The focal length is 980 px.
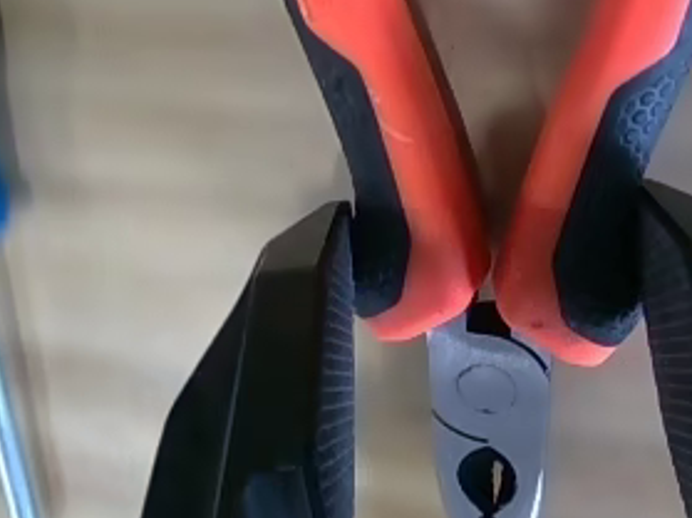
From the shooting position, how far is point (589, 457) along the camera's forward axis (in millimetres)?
152

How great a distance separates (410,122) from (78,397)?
9.4 centimetres

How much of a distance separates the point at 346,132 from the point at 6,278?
0.081 m

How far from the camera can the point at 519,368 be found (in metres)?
0.132

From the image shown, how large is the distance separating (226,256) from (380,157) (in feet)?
0.156

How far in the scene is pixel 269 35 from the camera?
137mm

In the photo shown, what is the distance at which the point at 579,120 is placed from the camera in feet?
0.368

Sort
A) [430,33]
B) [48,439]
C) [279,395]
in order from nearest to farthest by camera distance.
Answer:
[279,395], [430,33], [48,439]

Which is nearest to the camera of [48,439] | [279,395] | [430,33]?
[279,395]

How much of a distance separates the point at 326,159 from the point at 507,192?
2.7cm

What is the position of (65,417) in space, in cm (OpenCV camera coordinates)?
(-5.0, 2.8, 18.5)

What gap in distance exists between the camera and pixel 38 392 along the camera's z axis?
0.184 m

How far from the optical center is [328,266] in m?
0.109

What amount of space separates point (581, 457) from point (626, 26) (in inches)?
2.85

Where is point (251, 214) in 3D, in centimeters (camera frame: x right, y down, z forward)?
(-1.4, -0.7, 15.2)

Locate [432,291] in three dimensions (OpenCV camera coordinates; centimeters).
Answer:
(1.1, 0.4, 12.4)

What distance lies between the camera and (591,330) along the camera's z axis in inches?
4.82

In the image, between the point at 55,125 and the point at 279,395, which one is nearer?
the point at 279,395

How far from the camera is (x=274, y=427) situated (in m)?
0.088

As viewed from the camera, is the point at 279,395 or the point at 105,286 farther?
the point at 105,286

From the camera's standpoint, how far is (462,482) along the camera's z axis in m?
0.142

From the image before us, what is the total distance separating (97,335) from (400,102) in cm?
8.0

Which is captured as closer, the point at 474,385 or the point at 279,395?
the point at 279,395
